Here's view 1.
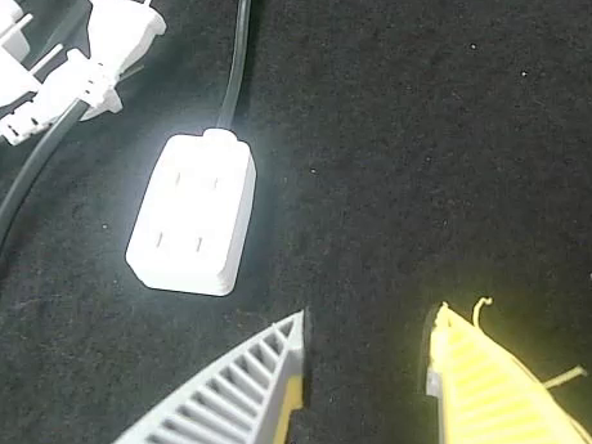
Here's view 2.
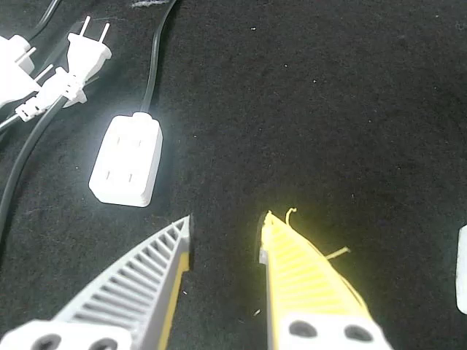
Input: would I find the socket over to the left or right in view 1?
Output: left
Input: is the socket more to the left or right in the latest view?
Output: left
